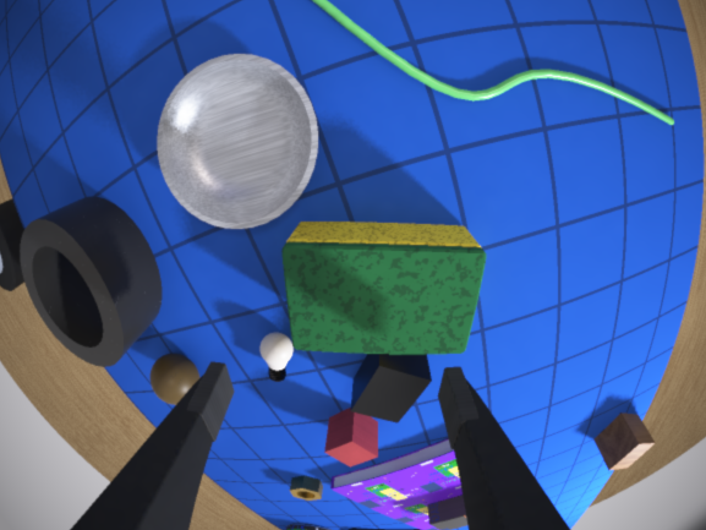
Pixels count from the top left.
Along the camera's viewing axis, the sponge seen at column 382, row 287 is 139 mm out.
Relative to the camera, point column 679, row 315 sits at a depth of 179 mm.
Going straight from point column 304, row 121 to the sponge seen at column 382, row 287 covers 83 mm.
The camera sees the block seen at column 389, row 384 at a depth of 174 mm.
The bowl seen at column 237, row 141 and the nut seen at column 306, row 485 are 322 mm apart.
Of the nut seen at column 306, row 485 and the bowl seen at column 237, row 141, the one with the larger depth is the nut.
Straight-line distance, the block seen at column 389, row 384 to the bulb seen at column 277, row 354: 69 mm.
